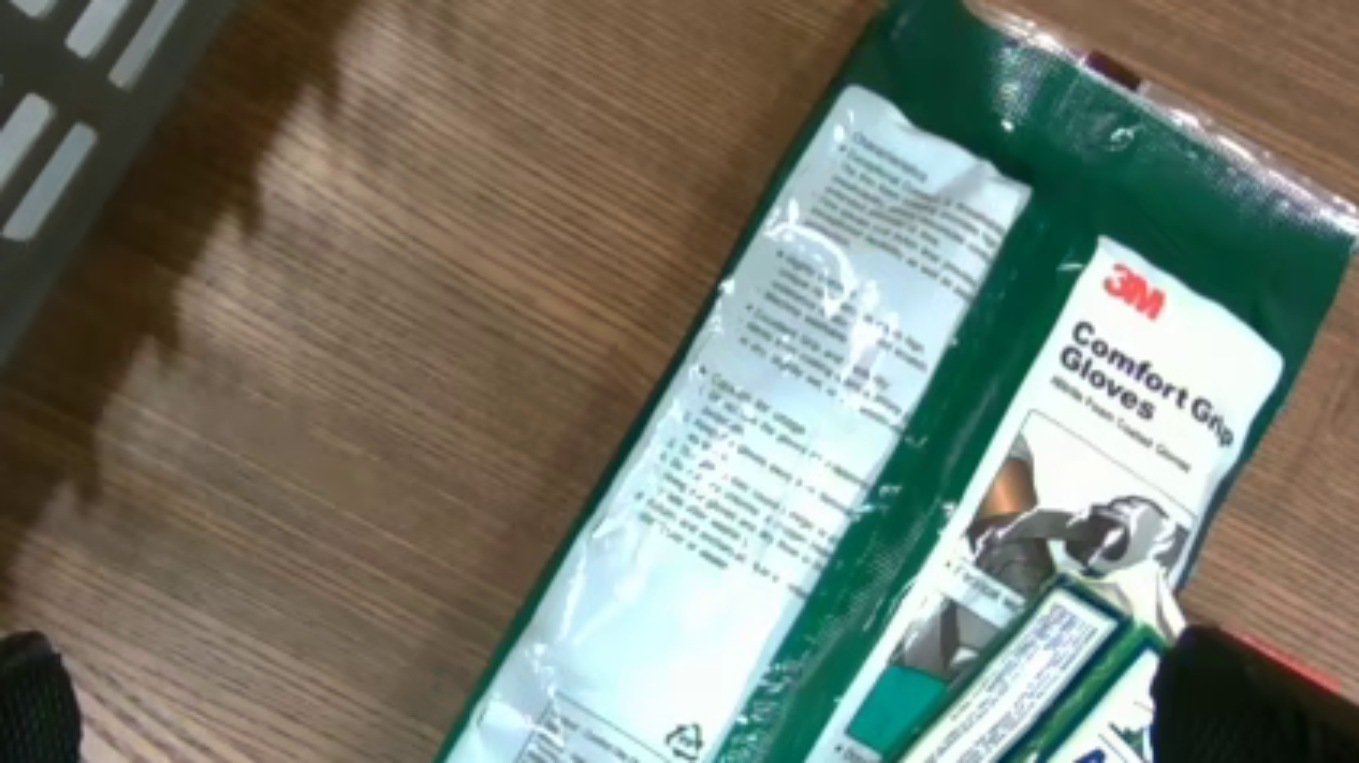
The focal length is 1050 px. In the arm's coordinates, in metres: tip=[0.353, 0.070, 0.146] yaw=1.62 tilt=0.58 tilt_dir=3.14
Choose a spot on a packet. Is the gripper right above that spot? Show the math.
Packet: at (693, 658)
Spot straight below the gripper: (598, 548)
Gap right in the image ~ 0.021 m
Gap up in the image ~ -0.024 m
Image right, in the arm's axes = (cos(yaw), sin(yaw)) = (cos(1.62), sin(1.62)) = (-0.049, 0.999)
Image up, in the arm's axes = (-sin(yaw), cos(yaw)) = (-0.999, -0.049)
Move = gap right * image right + gap up * image up = 0.021 * (-0.049, 0.999) + (-0.024) * (-0.999, -0.049) = (0.023, 0.022) m
Goal = tip + move = (0.353, 0.070) + (0.023, 0.022) = (0.376, 0.092) m
Distance to move = sqrt(0.023**2 + 0.022**2) = 0.032 m
Lined up (within 0.02 m)? 0.032 >= 0.02, so no
